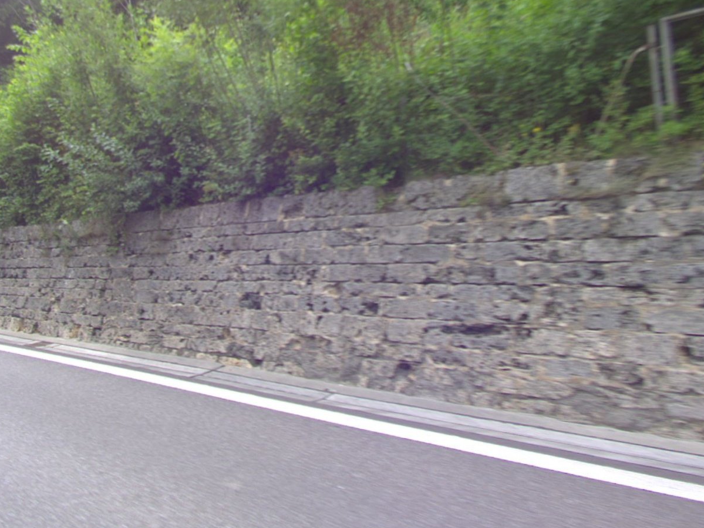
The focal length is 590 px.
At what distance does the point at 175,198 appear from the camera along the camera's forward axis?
9.27 metres

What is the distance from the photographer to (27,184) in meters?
12.8

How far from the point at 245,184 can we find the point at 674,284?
5184mm

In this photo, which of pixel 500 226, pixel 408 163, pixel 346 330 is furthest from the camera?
pixel 408 163

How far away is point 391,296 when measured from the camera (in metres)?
6.58

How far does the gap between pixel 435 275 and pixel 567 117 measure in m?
2.05

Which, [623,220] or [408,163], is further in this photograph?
[408,163]

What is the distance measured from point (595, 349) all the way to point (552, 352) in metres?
0.34

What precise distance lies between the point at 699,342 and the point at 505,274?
5.32ft

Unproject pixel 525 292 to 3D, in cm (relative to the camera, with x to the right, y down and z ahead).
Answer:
(161, 26, 579)

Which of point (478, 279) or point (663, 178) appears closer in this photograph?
point (663, 178)

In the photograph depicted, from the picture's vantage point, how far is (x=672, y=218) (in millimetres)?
5248

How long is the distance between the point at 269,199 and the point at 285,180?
41 centimetres

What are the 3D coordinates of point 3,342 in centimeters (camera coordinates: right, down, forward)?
(-674, 149, 1064)

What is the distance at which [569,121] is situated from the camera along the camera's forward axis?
619 cm

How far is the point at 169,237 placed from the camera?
9.01m

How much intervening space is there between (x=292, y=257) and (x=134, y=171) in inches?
158

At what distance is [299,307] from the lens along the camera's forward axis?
23.6ft

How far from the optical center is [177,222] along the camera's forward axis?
29.9 ft

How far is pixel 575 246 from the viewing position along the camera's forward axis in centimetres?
562

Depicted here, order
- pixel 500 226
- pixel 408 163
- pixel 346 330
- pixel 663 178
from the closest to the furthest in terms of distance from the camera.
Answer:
pixel 663 178, pixel 500 226, pixel 346 330, pixel 408 163

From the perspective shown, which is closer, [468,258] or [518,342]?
[518,342]

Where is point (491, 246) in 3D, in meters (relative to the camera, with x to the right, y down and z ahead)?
(1.37, -0.17, 6.06)
